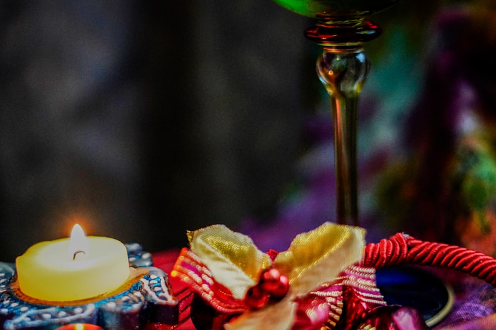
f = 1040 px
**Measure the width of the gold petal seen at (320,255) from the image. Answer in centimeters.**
1.7 centimeters

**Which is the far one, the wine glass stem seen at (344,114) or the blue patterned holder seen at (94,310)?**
the wine glass stem

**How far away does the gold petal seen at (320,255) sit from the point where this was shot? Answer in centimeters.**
34.5 centimeters

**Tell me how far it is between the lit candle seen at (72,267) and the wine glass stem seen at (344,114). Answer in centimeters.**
13.2 centimeters

